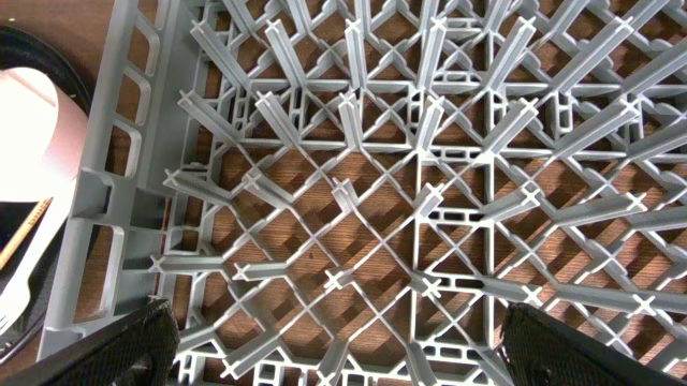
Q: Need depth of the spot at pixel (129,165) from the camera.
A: roughly 25.6 cm
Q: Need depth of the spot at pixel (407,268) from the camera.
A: roughly 26.1 cm
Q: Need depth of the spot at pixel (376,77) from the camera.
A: roughly 30.2 cm
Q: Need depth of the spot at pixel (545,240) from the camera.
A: roughly 25.0 cm
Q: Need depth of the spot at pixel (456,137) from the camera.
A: roughly 28.7 cm
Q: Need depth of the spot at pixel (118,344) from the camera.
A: roughly 7.0 cm
